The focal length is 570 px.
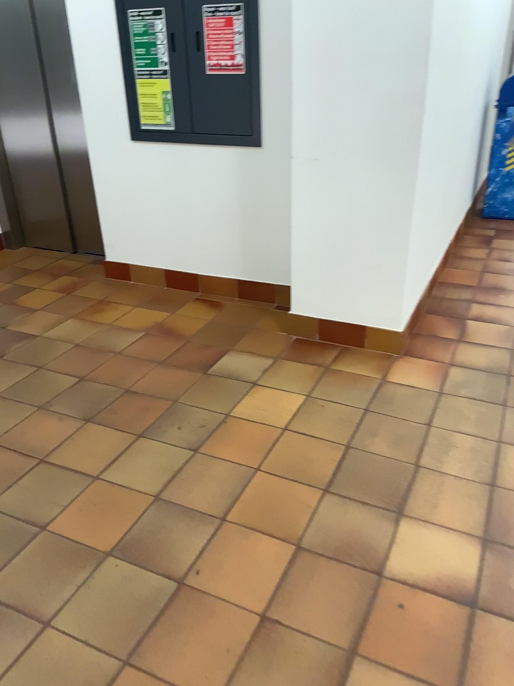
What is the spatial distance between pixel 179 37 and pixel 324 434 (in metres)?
2.07

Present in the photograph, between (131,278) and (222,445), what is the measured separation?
1.80 metres

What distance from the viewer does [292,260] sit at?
2.74 metres

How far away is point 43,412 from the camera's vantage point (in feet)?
7.62

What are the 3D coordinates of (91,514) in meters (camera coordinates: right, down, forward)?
(-0.52, 0.57, 1.81)

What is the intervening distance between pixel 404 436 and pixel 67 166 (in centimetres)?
300

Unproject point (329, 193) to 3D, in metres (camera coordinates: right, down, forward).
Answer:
(0.32, -0.63, 2.50)

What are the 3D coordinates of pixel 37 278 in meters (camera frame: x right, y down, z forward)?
(-1.43, -0.37, 3.73)

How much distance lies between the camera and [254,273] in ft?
10.7

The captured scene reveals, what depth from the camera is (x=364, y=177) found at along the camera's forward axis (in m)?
2.40

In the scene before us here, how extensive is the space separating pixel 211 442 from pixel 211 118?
68.1 inches

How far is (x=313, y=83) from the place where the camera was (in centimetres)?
231

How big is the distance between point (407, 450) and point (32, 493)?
1.31 m

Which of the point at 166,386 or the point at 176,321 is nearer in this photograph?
the point at 166,386

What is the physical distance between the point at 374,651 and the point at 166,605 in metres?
0.54

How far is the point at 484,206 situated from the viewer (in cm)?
454

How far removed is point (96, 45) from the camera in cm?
305

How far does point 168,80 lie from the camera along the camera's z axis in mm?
2941

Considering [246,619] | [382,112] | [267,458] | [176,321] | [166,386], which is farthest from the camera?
[176,321]

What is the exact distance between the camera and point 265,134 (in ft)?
9.41

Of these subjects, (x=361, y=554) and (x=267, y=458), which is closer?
(x=361, y=554)

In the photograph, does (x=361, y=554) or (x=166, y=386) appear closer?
(x=361, y=554)

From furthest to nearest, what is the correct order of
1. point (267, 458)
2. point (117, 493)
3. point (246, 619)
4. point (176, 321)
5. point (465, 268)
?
point (465, 268) > point (176, 321) > point (267, 458) > point (117, 493) > point (246, 619)
